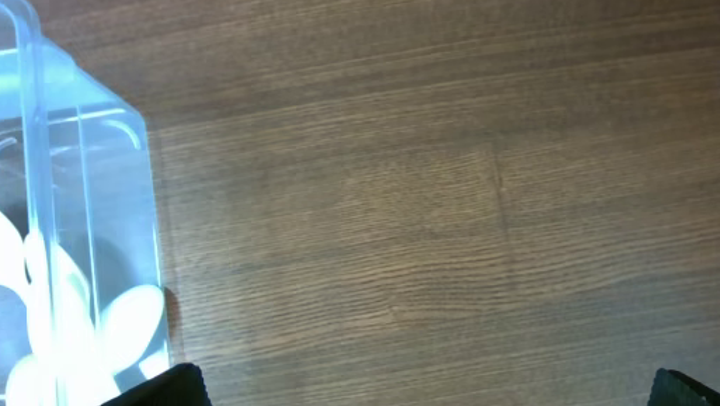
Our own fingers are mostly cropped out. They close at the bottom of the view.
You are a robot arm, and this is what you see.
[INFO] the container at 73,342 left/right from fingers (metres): 0.189 to the left
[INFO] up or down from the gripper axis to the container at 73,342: down
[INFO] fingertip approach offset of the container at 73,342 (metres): 0.118
